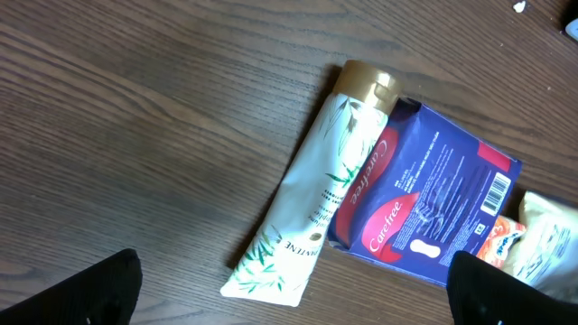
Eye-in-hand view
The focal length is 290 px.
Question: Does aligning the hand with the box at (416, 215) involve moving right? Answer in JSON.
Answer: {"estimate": true}

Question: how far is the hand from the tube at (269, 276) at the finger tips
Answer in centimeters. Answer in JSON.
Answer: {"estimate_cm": 15.0}

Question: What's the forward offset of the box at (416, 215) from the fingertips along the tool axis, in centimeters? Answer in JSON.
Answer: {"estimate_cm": 10.8}

